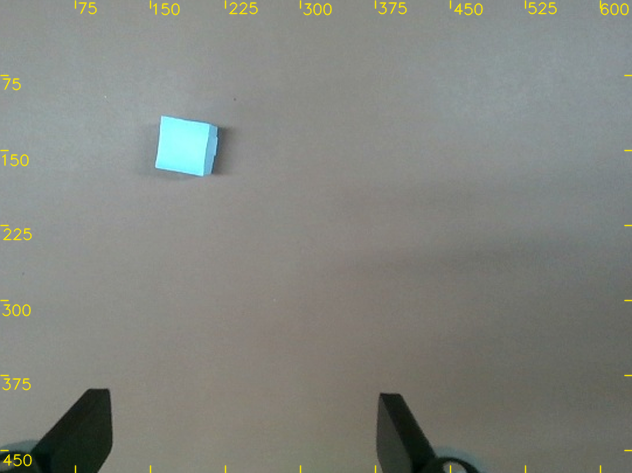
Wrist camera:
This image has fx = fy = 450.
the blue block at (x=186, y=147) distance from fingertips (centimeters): 41.8
